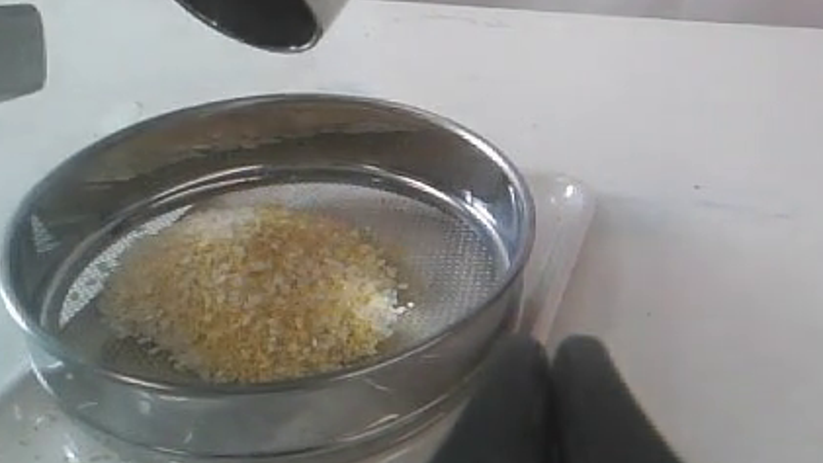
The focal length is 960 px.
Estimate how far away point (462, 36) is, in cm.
68.4
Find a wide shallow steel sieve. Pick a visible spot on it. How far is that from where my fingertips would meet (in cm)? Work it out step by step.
Where the fingertips would meet: at (545, 427), depth ≈ 12.0 cm
Wide shallow steel sieve: at (433, 194), depth ≈ 46.2 cm
Ahead = object depth − fingertip depth = 46.2 − 12.0 = 34.2 cm
Right of the fingertips ≈ -5.0 cm
Down from the fingertips ≈ -1.6 cm
Distance = √(ahead² + right² + down²) = √(34.2² + (-5.0)² + (-1.6)²) = 34.6 cm
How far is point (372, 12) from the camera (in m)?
0.727
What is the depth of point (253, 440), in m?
0.316
